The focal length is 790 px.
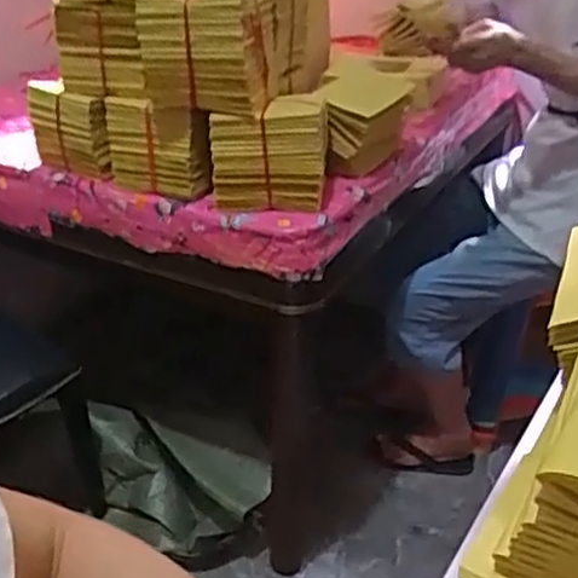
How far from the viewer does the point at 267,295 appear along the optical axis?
1288mm

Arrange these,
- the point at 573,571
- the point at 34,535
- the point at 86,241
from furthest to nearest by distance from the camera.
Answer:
the point at 86,241 → the point at 573,571 → the point at 34,535

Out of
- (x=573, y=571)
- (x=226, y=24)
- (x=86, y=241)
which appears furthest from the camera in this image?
(x=86, y=241)

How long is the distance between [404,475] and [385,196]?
79.4 centimetres

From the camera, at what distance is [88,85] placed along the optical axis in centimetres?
133.9

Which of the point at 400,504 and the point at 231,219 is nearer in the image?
the point at 231,219

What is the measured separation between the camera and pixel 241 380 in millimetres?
2272

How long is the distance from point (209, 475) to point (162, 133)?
2.545ft

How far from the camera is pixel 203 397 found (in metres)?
2.27

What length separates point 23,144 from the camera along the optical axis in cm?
152.1

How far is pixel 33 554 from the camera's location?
13.69 inches

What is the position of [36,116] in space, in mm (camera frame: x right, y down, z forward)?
(-457, -308, 1443)

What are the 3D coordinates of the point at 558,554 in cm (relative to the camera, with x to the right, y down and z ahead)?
(14.8, 14.7, 43.6)

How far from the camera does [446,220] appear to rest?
1717 millimetres

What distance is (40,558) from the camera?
347mm

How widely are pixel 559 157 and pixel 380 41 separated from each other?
1.951 feet

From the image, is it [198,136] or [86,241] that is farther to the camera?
[86,241]

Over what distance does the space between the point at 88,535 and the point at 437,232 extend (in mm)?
1411

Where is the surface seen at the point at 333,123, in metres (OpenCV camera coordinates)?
(0.069, -0.266, 1.352)

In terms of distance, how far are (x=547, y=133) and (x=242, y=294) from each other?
74.5 centimetres

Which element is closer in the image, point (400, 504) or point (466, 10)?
point (400, 504)

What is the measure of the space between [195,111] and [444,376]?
842mm

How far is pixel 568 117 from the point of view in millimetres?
1602
